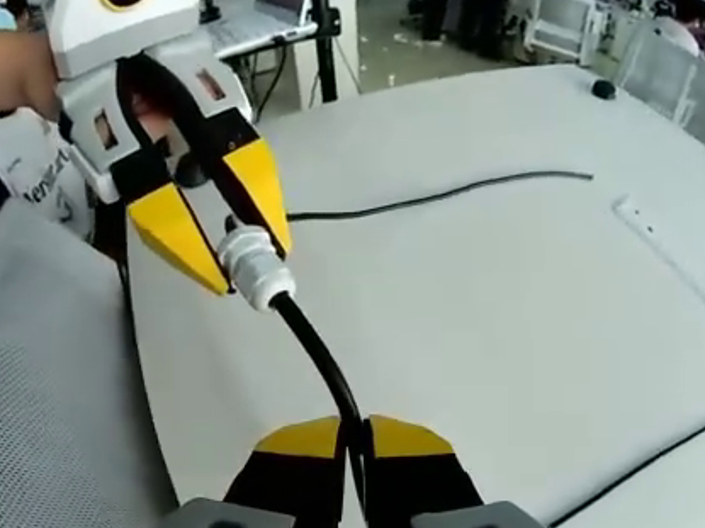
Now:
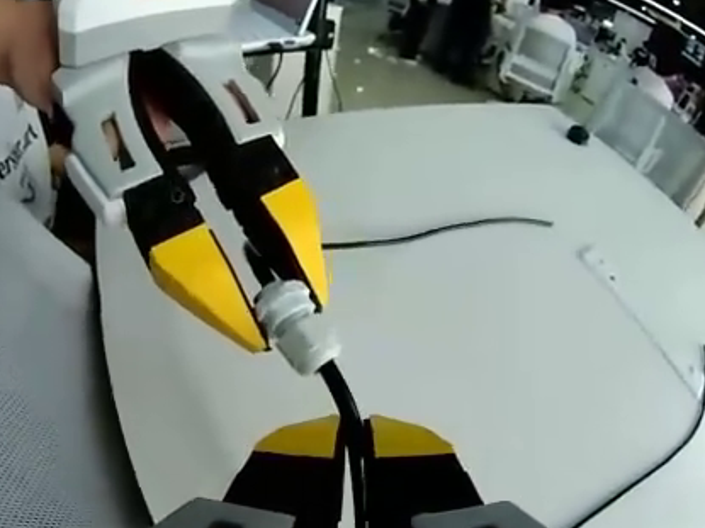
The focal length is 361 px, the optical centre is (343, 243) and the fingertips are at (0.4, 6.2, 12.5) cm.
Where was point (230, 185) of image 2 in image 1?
[204, 155]
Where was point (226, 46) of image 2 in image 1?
[199, 43]
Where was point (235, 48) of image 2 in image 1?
[206, 43]
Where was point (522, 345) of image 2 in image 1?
[556, 302]
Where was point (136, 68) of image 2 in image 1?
[122, 72]
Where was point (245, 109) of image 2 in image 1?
[215, 90]
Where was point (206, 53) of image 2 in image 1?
[181, 51]
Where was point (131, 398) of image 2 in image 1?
[164, 394]
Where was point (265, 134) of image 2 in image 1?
[230, 107]
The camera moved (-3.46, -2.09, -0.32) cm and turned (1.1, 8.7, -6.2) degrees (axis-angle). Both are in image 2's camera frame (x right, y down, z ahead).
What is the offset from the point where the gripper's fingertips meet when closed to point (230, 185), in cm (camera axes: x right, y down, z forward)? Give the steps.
In image 1: (204, 155)
Lens distortion: too large to triangulate
Estimated depth ~ 13.4 cm
Right of the camera ~ -4.4 cm
Down from the camera ~ -2.3 cm
From the fingertips = (right, down, depth) - fingertips = (-4.4, -2.3, 13.4) - (0.4, 6.2, 12.5) = (-4.8, -8.5, 0.9) cm
Would the fingertips close on that exact spot? no
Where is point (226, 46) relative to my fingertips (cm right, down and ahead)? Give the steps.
In image 1: (199, 43)
Lens distortion: too large to triangulate
Estimated depth ~ 14.0 cm
Right of the camera ~ -5.3 cm
Down from the camera ~ -9.0 cm
From the fingertips = (right, down, depth) - fingertips = (-5.3, -9.0, 14.0) - (0.4, 6.2, 12.5) = (-5.7, -15.2, 1.5) cm
Would the fingertips close on that exact spot? no
